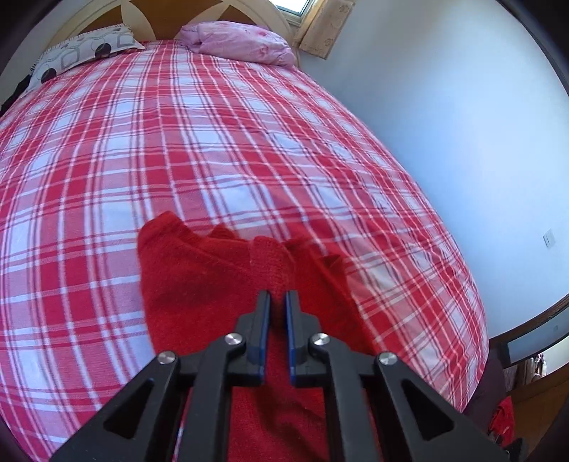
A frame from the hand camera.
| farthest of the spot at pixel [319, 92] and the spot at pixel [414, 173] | the spot at pixel [414, 173] |
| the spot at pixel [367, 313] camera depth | 26 centimeters |
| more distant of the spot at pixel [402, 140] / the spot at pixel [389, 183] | the spot at pixel [402, 140] |
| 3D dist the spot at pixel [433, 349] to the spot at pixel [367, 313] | 17 centimeters |
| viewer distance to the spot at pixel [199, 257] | 17 centimeters |
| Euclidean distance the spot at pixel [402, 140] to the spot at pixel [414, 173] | 26 centimeters |
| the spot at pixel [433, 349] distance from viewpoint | 26 centimeters |
